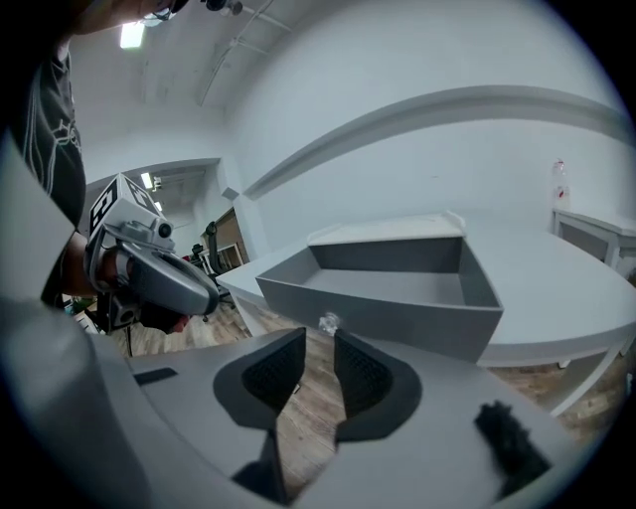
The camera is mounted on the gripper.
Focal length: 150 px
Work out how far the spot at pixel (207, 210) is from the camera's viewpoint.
~127.4 in

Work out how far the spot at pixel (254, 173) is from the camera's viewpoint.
~60.6 in

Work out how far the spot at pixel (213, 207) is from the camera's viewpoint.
~114.5 in

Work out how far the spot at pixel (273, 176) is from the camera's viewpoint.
~60.9 in

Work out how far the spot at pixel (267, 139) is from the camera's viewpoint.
~49.6 in

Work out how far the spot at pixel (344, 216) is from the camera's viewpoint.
~48.0 in

